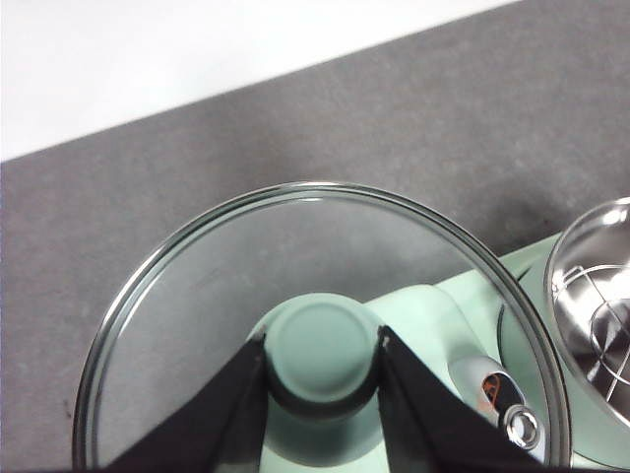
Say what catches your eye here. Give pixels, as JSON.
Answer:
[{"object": "lid", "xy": [197, 285]}]

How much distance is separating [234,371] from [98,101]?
0.457 m

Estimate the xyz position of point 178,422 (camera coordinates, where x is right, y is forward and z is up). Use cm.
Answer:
(-2.5, 7.9, -3.3)

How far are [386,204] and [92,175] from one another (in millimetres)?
406

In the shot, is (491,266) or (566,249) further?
(566,249)

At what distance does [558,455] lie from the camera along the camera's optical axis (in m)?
0.135

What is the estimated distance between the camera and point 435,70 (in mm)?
529

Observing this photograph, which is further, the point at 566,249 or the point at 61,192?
the point at 61,192

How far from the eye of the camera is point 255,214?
0.572ft

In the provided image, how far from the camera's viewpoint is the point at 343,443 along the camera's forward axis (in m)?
0.115

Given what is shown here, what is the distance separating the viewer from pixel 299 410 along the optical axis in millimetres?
103

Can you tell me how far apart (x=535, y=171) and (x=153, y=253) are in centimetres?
42.0

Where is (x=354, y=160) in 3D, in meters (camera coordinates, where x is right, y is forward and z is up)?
(0.035, 0.476, 0.082)

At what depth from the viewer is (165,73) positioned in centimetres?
46.7

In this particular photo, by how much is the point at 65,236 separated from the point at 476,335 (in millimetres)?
393

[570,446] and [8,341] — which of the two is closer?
[570,446]

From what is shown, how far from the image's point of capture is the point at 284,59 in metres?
0.515

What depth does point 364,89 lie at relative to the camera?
519 mm
